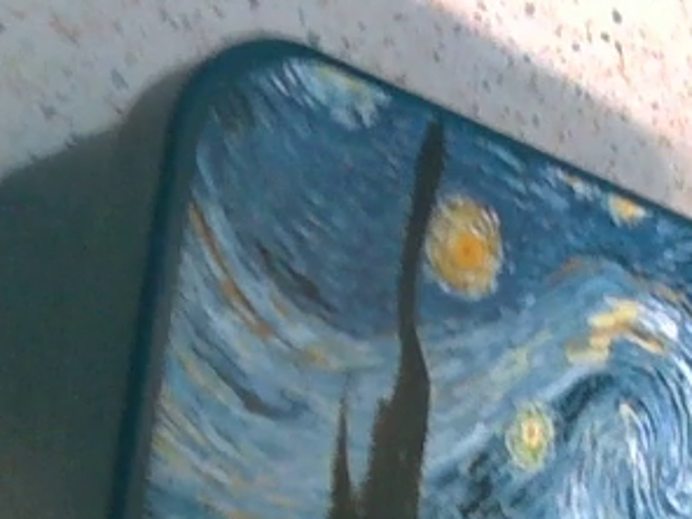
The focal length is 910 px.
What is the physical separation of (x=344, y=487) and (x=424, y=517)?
0.01m

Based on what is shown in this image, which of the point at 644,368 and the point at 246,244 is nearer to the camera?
the point at 246,244

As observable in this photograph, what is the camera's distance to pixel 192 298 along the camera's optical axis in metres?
0.09

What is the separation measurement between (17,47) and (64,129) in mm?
15

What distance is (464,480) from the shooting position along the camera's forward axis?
0.365 ft

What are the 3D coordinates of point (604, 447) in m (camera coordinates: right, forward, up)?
(0.038, 0.129, -0.027)

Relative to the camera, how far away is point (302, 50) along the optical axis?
10.2 cm

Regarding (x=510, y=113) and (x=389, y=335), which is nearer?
(x=389, y=335)

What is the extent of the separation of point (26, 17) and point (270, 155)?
3.29 inches

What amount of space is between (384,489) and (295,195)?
3.5 cm

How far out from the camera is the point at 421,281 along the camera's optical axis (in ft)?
0.36

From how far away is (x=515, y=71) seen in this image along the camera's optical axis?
235mm

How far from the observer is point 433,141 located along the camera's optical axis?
0.11 metres

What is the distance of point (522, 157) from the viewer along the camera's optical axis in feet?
0.40

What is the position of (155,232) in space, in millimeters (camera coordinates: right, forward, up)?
(-18, 91, 2)

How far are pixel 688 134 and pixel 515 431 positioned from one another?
0.648 ft

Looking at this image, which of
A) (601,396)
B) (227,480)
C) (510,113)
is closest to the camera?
(227,480)

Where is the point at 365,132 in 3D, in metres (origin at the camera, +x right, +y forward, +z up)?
(0.002, 0.106, 0.014)

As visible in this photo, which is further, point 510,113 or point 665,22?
point 665,22

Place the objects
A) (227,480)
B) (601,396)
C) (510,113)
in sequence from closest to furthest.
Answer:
(227,480), (601,396), (510,113)

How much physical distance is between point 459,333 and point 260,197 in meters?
0.03

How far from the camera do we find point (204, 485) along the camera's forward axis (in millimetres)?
90

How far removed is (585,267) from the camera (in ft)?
0.42
